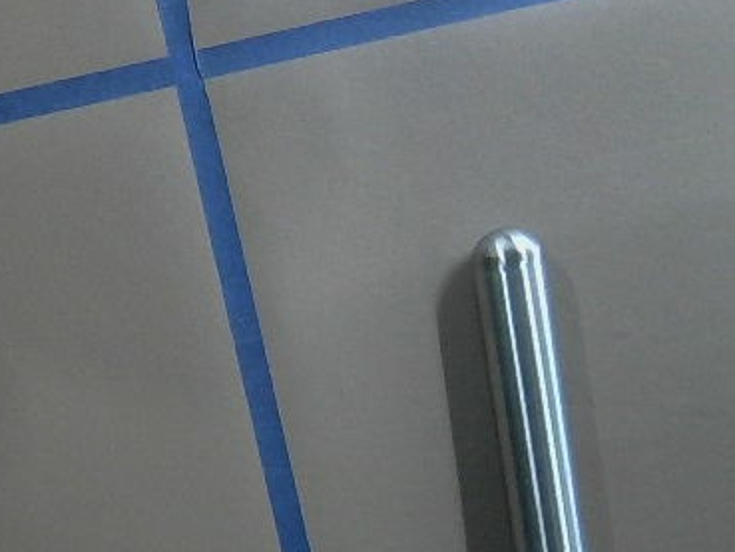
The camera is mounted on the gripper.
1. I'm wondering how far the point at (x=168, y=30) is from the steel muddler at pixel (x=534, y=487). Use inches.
Roughly 7.7 in
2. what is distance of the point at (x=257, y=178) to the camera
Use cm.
Roughly 31.5 cm
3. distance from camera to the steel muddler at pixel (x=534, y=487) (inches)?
Roughly 12.3 in
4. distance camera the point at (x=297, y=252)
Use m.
Roughly 0.317 m
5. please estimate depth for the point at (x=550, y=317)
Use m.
Roughly 0.317 m
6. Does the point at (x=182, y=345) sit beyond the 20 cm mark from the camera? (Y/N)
Y
